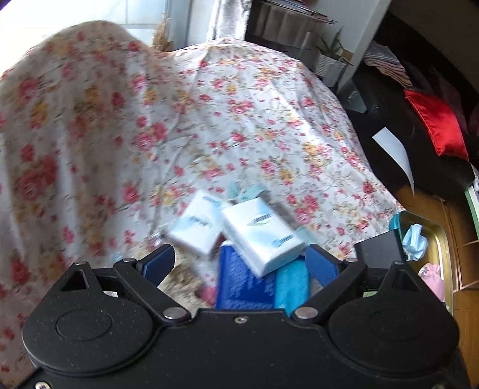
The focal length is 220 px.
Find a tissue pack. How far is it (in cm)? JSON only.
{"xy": [266, 243], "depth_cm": 18.3}
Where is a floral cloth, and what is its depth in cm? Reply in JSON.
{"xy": [113, 130], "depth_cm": 24.9}
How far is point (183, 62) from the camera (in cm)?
42.3
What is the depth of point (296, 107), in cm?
41.9
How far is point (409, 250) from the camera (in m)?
0.30
